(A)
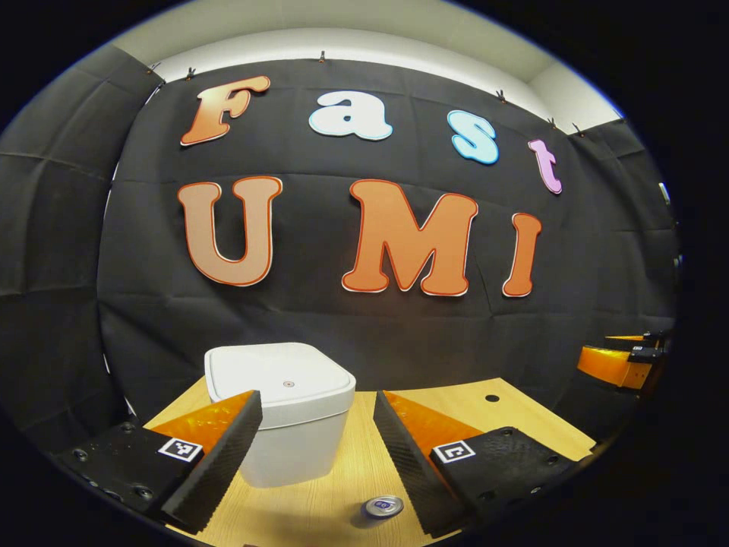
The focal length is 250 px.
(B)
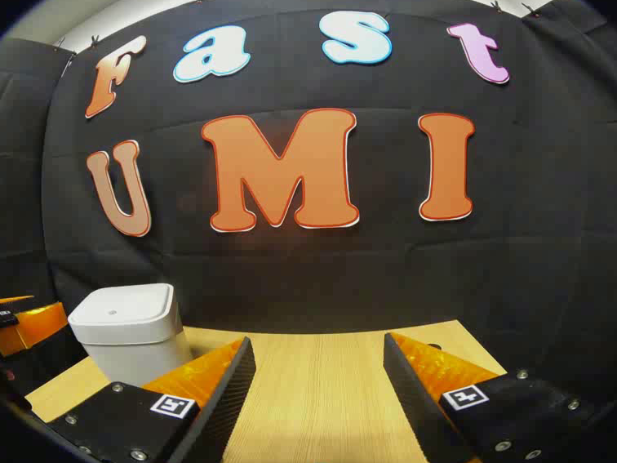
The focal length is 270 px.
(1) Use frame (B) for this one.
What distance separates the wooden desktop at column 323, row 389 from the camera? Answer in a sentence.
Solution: I'd say 0.469 m.
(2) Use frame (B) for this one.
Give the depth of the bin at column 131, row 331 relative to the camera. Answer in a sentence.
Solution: It's roughly 0.357 m from the lens.
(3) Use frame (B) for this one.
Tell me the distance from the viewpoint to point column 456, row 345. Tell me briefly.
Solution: 0.558 m or so.
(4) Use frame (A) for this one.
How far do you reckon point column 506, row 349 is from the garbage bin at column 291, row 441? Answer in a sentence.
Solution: My estimate is 0.821 m.
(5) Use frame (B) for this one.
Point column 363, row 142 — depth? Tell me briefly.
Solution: Looks like 0.596 m.
